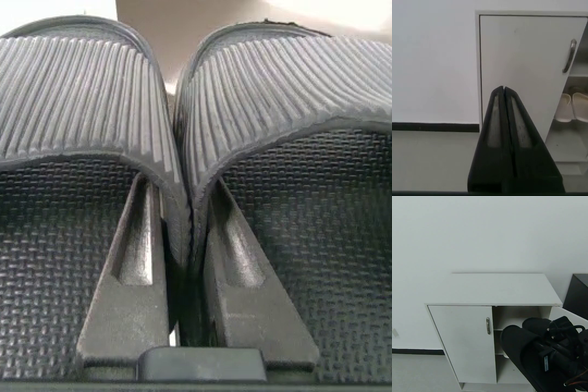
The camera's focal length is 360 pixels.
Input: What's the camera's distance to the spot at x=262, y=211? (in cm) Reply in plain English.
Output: Depth: 15 cm.
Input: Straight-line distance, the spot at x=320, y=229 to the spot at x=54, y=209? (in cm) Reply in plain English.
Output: Roughly 11 cm in a straight line.
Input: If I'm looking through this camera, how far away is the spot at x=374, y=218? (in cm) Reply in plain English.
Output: 16 cm.
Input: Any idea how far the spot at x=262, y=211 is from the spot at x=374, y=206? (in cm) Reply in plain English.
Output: Around 5 cm, point to point.
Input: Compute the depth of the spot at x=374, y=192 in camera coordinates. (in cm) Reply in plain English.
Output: 16 cm or so.
